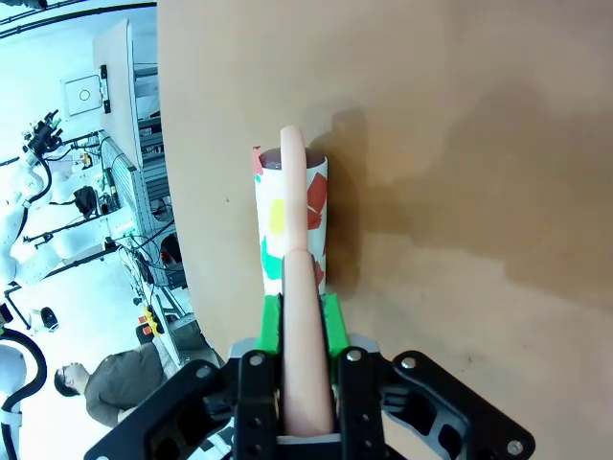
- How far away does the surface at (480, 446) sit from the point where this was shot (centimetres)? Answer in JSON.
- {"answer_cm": 7.6}
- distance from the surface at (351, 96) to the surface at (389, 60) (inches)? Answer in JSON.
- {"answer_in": 1.3}
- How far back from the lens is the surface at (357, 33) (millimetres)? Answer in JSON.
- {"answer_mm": 169}
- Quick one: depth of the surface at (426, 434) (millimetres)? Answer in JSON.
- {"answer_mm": 95}
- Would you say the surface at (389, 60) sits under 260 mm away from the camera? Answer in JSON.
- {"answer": true}
